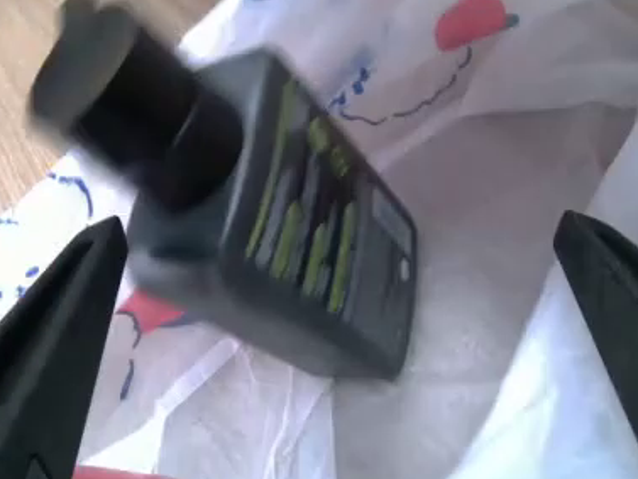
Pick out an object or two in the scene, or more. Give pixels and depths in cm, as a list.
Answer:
- dark pack (322, 273): 14.0 cm

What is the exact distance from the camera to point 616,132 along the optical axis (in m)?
0.193

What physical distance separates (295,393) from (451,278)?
6.7 cm

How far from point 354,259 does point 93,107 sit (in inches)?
3.15

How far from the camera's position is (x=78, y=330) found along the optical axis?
0.095m

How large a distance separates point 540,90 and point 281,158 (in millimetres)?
124

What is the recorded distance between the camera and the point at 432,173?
0.212 meters

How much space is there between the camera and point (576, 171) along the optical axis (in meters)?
0.192

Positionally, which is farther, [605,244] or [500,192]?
[500,192]

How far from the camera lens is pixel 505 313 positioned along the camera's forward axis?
178mm

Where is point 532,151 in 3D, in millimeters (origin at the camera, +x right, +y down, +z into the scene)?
(76, -31, 202)

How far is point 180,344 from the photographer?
0.663 ft

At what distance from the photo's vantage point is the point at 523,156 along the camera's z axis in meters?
0.202

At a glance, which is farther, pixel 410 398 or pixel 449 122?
pixel 449 122

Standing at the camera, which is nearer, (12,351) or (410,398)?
(12,351)

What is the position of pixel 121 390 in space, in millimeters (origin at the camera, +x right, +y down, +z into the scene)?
(-73, 55, 199)

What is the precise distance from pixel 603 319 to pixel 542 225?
85mm

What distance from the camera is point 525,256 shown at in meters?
0.185
